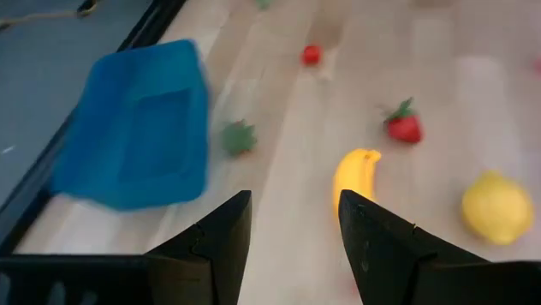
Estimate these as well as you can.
the surface at column 288, row 62 camera distance	37.4 centimetres
direct distance the surface at column 197, row 56–the surface at column 43, row 78	220.5 centimetres
depth offset the surface at column 344, row 42 relative to the surface at column 413, row 80	5.4 centimetres
lens-to-surface at column 43, row 78 distance	190.1 centimetres
the surface at column 19, row 165 range from camera	150.5 centimetres
the surface at column 288, row 62 / the surface at column 19, row 165 distance	180.7 centimetres
the surface at column 56, row 245 distance to camera	28.2 centimetres
measured depth of the surface at column 197, row 56	31.6 centimetres
